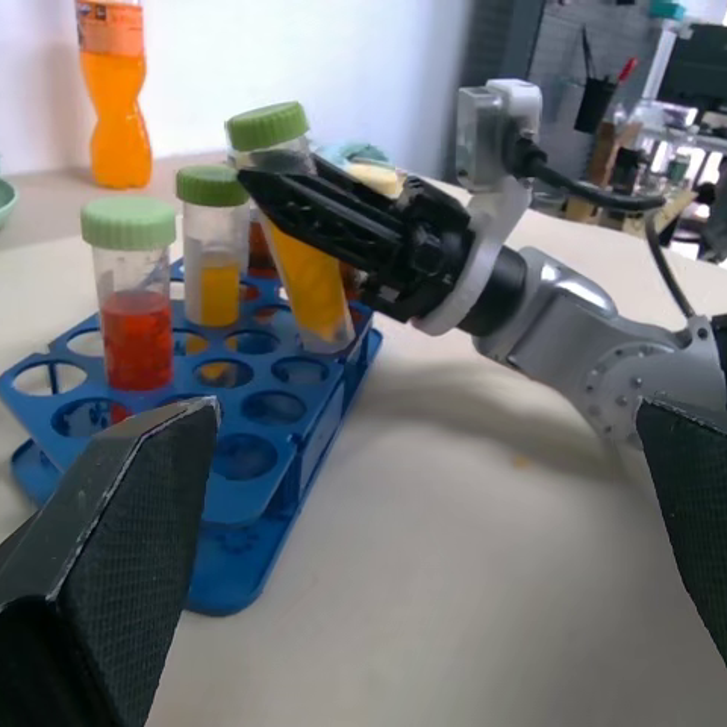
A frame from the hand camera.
Question: If this photo were mirrored left to right, would the green cap located at <117, 223> end up on the right half?
Answer: yes

Question: If you read the photo like a line of English text, does the green cap located at <117, 223> come before or after the middle?
Answer: before

